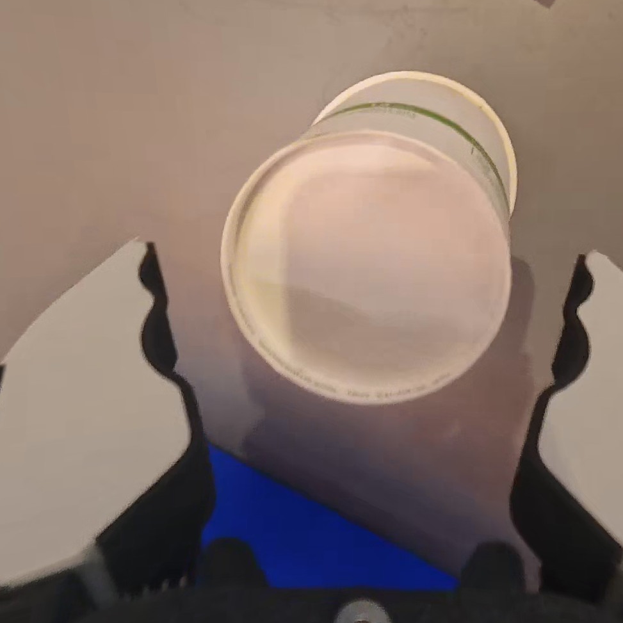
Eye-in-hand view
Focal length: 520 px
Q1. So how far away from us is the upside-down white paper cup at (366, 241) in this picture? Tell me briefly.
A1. About 11 centimeters.

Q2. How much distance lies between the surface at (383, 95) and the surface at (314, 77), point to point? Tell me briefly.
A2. My estimate is 4 centimeters.

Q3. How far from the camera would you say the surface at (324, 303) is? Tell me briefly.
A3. Estimated at 12 centimeters.

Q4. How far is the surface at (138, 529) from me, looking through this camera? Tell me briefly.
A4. I'd estimate 7 centimeters.

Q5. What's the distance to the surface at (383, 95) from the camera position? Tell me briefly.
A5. 18 centimeters, roughly.

